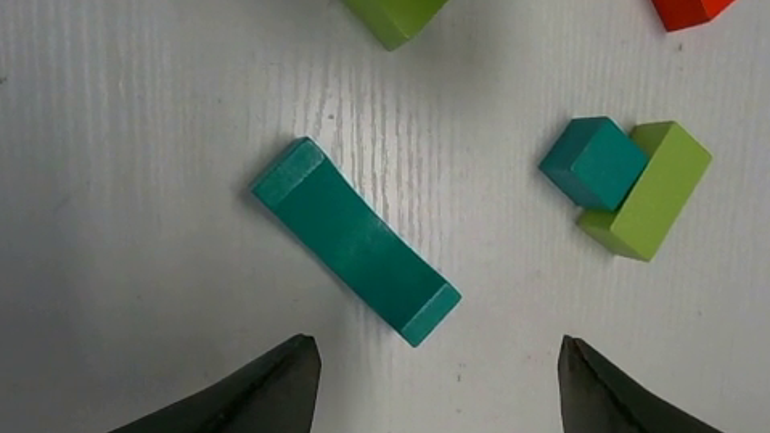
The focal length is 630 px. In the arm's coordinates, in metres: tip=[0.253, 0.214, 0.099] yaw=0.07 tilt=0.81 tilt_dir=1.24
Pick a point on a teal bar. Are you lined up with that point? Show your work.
Teal bar: at (356, 242)
Where the gripper would land if it went straight down: (362, 299)
Gap right in the image ≈ -0.002 m
Gap up in the image ≈ 0.019 m
Image right, in the arm's axes = (cos(yaw), sin(yaw)) = (cos(0.07), sin(0.07)) = (0.998, 0.070)
Image up, in the arm's axes = (-sin(yaw), cos(yaw)) = (-0.070, 0.998)
Move = gap right × image right + gap up × image up = -0.002 × (0.998, 0.070) + 0.019 × (-0.070, 0.998) = (-0.003, 0.019) m
Target = tip + move = (0.253, 0.214) + (-0.003, 0.019) = (0.250, 0.233) m
Distance to move = √((-0.003)² + 0.019²) = 0.019 m
Lined up (within 0.02 m)? 0.019 < 0.02, so yes
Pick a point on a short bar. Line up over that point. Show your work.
Short bar: at (651, 190)
Where the gripper would land if it went straight down: (362, 299)
Gap right in the image ≈ 0.110 m
Gap up in the image ≈ 0.037 m
Image right, in the arm's axes = (cos(yaw), sin(yaw)) = (cos(0.07), sin(0.07)) = (0.998, 0.070)
Image up, in the arm's axes = (-sin(yaw), cos(yaw)) = (-0.070, 0.998)
Move = gap right × image right + gap up × image up = 0.110 × (0.998, 0.070) + 0.037 × (-0.070, 0.998) = (0.107, 0.045) m
Target = tip + move = (0.253, 0.214) + (0.107, 0.045) = (0.360, 0.259) m
Distance to move = √(0.107² + 0.045²) = 0.116 m
Lined up before moving (within 0.02 m)? 0.116 ≥ 0.02, so no
